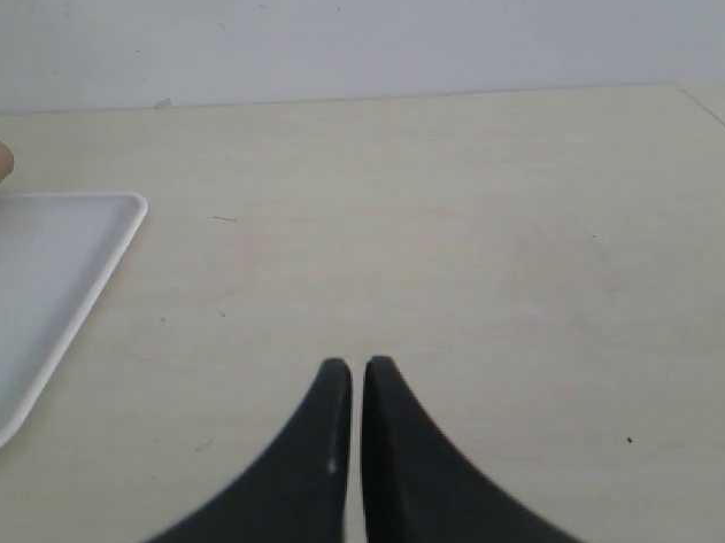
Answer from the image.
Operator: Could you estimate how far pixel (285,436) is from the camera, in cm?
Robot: It's roughly 8.6 centimeters from the lens.
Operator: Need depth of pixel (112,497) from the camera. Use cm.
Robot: 28.6 centimeters.
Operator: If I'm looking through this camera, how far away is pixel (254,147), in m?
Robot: 0.578 meters from the camera.
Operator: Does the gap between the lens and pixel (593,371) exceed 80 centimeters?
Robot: No.
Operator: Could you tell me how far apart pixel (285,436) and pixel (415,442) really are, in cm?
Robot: Estimated: 1.9 centimeters.
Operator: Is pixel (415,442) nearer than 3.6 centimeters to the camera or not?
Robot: No.
